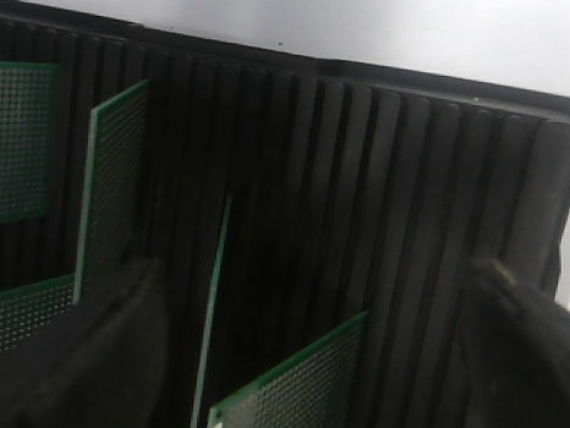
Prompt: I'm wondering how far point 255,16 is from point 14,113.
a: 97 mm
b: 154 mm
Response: a

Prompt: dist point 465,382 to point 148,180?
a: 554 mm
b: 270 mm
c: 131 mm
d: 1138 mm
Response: c

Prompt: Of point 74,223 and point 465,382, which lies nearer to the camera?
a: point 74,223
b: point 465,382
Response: b

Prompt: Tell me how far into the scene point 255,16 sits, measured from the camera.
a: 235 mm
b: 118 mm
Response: a

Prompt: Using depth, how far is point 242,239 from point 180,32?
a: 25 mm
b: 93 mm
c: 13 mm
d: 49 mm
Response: b

